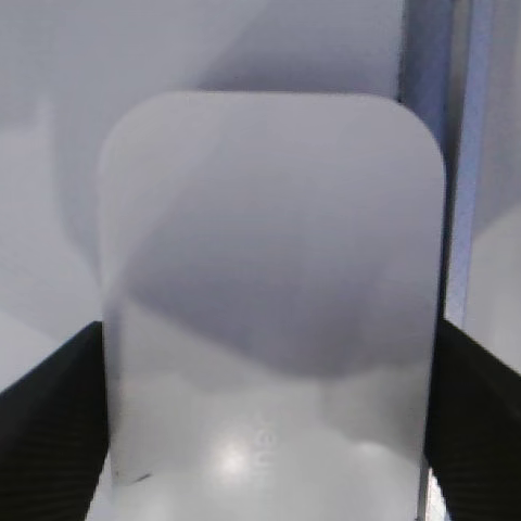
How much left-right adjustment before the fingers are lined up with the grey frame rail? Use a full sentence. I need to move sideways to line up with the grey frame rail, and the move is 4.9cm to the right.
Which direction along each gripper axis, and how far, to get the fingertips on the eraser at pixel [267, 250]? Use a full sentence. The arm brings its fingertips to the eraser by translating the gripper 0.0cm to the right, 3.1cm up and 1.1cm back.
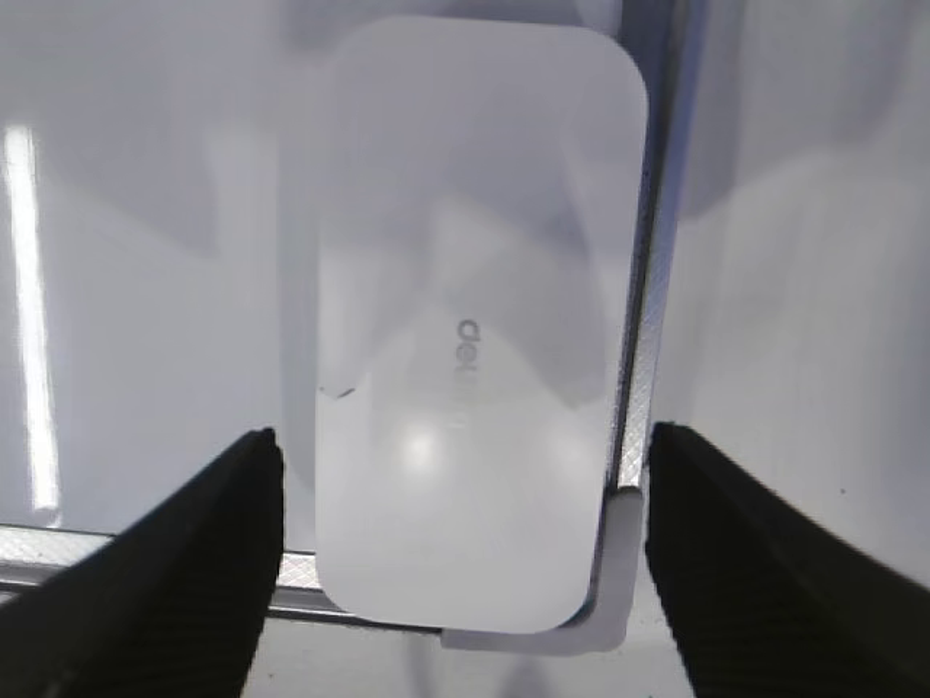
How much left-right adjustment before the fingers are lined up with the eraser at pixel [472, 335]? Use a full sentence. I need to move sideways to line up with the eraser at pixel [472, 335], and the move is 0.3cm to the right.
